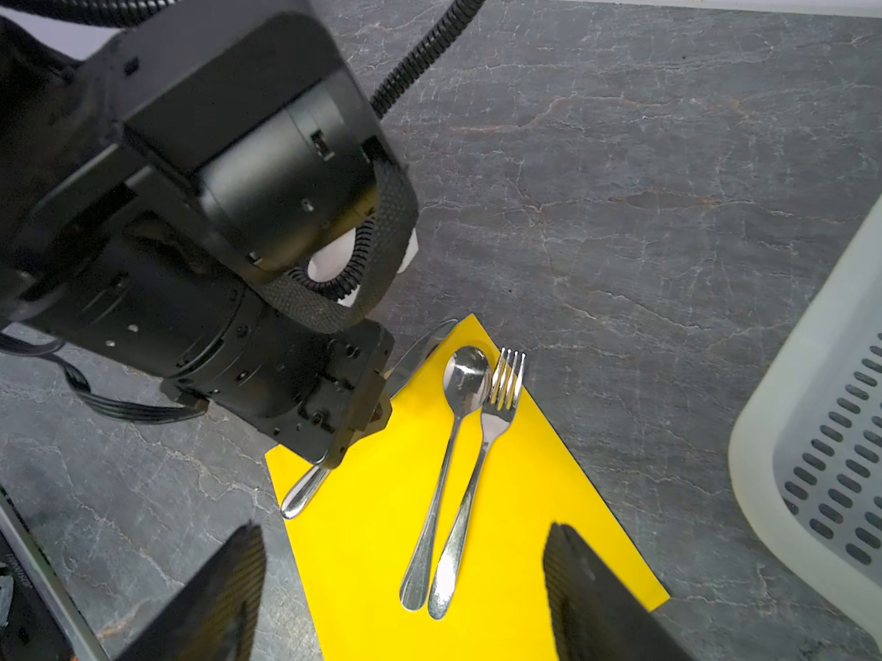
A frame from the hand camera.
Would a person facing the camera need to reach to their left to get the white perforated basket at (866, 429)?
yes
Would someone who claims the white perforated basket at (866, 429) lies right of the image centre be mistaken?
no
